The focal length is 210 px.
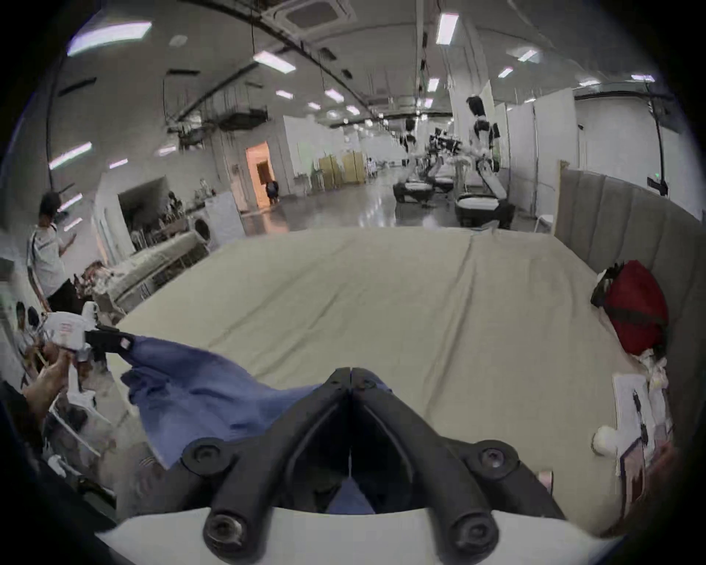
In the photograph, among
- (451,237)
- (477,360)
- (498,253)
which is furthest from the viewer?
(451,237)

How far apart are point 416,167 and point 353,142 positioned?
4666 millimetres

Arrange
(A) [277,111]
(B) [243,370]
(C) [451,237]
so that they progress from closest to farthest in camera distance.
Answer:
(B) [243,370] → (C) [451,237] → (A) [277,111]

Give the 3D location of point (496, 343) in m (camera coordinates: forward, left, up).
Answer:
(0.328, -0.275, -0.116)

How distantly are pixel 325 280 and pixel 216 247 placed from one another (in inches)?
105.46

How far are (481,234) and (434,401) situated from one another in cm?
80.4

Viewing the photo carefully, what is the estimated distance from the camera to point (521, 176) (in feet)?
7.69

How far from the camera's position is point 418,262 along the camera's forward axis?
64.7cm

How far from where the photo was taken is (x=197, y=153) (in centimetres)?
514.7

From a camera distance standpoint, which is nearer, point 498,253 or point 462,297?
point 462,297

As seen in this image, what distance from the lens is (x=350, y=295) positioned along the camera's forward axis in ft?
1.78

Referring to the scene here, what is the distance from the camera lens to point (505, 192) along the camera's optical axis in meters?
1.81

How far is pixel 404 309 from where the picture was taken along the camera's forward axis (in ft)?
1.52

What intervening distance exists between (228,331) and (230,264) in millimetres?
557

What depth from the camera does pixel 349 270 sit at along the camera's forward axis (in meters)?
0.66

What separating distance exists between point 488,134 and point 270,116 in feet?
24.37

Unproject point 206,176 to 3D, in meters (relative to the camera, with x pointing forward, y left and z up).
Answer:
(5.682, 5.310, 3.864)

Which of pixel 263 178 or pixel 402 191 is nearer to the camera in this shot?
pixel 402 191

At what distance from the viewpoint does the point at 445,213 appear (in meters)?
2.76

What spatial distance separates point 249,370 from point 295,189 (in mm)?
7366

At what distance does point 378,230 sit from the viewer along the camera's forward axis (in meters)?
0.99

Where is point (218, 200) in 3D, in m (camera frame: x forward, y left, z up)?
(2.357, 1.855, 1.135)

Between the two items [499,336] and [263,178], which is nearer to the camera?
[499,336]
